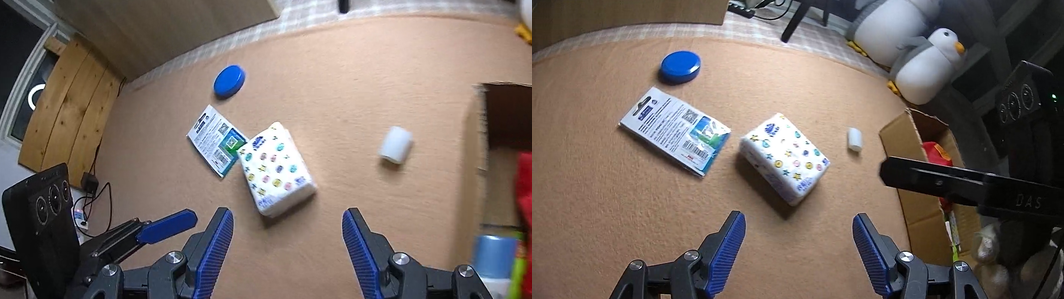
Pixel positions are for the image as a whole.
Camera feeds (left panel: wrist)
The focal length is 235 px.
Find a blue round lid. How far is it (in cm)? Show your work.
Location: (230, 80)
Endpoints: (215, 96), (242, 68)
Size in the image = √((242 - 215)² + (96 - 68)²) = 39 px
Physical size ≈ 5.3 cm
Distance from the camera = focal length · physical size / size in the image = 235 · 5.3 / 39 = 31.9 cm
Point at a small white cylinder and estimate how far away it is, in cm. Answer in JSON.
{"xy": [395, 144], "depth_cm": 17.7}
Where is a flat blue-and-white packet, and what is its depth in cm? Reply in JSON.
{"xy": [216, 140], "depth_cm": 28.4}
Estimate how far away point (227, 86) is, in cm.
30.6
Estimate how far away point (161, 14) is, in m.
0.360
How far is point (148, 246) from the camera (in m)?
0.294
